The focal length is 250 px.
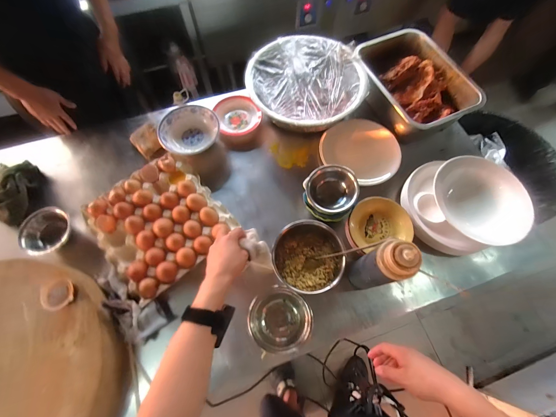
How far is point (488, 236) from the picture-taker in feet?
1.969

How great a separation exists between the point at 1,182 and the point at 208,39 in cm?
129.5

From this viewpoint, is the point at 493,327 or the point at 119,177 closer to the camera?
the point at 119,177

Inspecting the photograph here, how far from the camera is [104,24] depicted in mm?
927

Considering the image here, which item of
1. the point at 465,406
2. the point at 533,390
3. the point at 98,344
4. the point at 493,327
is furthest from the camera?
the point at 493,327

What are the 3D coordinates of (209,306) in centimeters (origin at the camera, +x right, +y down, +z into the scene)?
(-11.1, 15.9, 40.6)

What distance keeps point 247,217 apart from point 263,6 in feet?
4.472

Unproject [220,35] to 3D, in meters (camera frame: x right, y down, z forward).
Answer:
(-0.341, -1.029, 1.507)

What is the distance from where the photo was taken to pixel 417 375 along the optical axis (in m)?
0.393

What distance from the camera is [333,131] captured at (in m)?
0.776

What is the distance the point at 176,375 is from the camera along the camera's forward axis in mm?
351

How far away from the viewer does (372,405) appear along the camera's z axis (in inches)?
19.75

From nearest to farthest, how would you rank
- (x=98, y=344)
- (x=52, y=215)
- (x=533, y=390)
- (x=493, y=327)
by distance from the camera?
(x=98, y=344) → (x=52, y=215) → (x=533, y=390) → (x=493, y=327)

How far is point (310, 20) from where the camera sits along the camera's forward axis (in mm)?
1511

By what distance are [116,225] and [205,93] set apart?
4.259 ft

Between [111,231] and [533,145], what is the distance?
1.690 m

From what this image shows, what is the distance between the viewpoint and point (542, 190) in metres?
1.127

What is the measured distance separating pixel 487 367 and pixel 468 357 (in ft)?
0.308

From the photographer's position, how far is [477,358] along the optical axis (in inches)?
54.95

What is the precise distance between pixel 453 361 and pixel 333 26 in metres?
2.035

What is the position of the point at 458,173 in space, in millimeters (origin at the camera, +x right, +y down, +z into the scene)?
(449, -87, 631)

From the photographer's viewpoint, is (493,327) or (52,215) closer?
(52,215)
